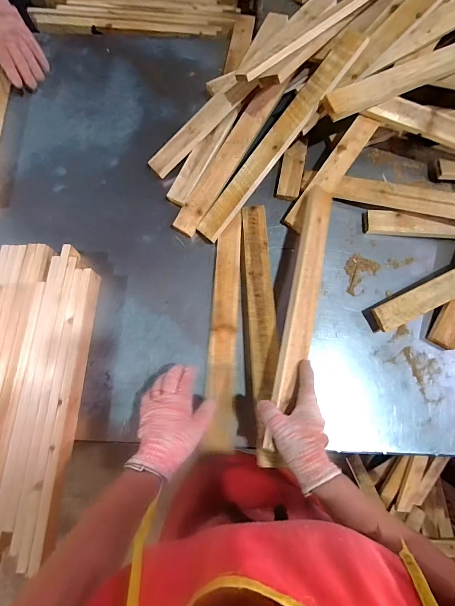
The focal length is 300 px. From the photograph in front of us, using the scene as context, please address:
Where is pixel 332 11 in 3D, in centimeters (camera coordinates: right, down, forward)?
(21.8, -60.5, 62.7)

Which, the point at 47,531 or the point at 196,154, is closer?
the point at 47,531

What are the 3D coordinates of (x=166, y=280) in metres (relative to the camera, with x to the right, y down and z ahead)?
(-0.129, -0.046, 0.639)

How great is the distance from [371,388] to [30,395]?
2.076ft

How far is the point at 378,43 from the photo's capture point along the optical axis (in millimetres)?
610

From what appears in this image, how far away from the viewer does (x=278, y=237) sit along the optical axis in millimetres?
666

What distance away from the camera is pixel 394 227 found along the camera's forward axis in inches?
26.10

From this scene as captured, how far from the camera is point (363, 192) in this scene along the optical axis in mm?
652

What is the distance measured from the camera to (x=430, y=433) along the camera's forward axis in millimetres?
566

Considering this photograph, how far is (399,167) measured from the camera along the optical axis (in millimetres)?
703

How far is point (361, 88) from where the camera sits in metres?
0.606

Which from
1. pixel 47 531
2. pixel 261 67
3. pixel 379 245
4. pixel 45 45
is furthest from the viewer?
pixel 45 45

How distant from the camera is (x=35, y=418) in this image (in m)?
0.521

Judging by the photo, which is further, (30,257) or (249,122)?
(249,122)

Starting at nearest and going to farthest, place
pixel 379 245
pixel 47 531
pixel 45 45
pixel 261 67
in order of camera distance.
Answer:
pixel 47 531 < pixel 261 67 < pixel 379 245 < pixel 45 45

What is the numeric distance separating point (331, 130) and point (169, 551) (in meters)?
0.814

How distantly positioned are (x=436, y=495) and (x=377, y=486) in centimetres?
22.8

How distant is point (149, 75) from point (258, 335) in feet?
2.377

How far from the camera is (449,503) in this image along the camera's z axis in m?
1.197

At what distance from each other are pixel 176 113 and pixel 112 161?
0.218 m

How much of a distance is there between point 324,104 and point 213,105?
238mm

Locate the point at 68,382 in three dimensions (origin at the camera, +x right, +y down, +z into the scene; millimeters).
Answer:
(-284, 142, 537)

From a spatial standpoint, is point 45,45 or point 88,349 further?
point 45,45
